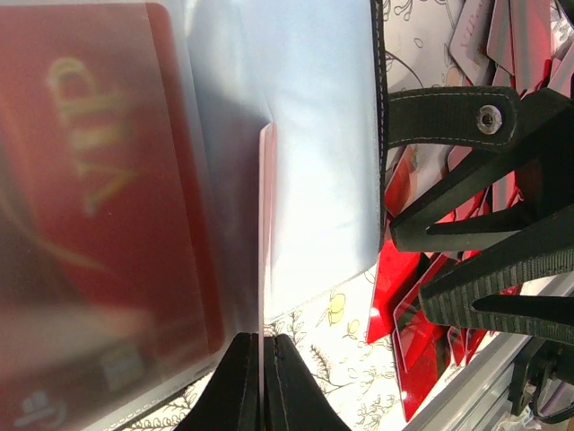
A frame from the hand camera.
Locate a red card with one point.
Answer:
column 262, row 242
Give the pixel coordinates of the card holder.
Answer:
column 305, row 135
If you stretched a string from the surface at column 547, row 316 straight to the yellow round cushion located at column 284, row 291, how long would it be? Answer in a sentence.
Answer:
I'd need a view that shows the yellow round cushion, and this one doesn't.
